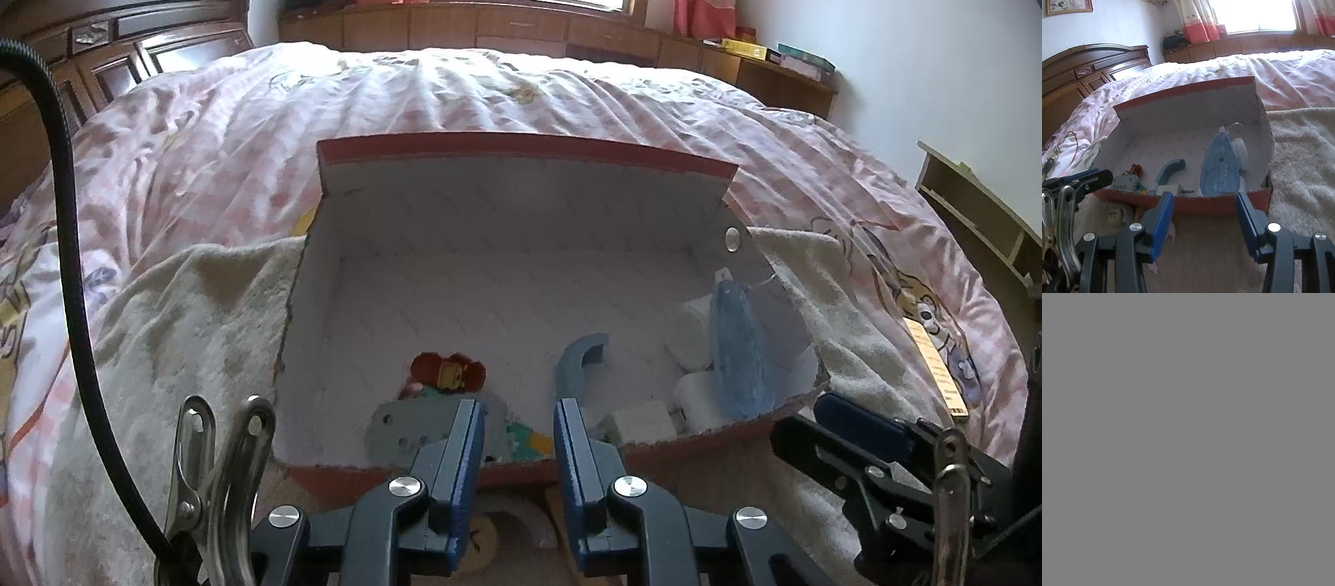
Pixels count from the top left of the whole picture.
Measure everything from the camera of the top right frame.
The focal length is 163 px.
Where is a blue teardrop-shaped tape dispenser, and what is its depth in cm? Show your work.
Location: (1221, 169)
Opposite edges: (1203, 163), (1240, 165)
Size in the image = √((1240 - 1203)² + (165 - 163)²) = 37 px
True size ≈ 4.0 cm
Distance = focal length × true size / size in the image = 163 × 4.0 / 37 = 17.6 cm
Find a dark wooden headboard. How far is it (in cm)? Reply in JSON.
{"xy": [1077, 78], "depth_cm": 87.4}
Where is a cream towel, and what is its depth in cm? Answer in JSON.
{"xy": [1329, 164], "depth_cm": 16.8}
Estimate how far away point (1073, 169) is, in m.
0.334
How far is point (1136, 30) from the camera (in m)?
1.498
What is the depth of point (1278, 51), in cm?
174.9
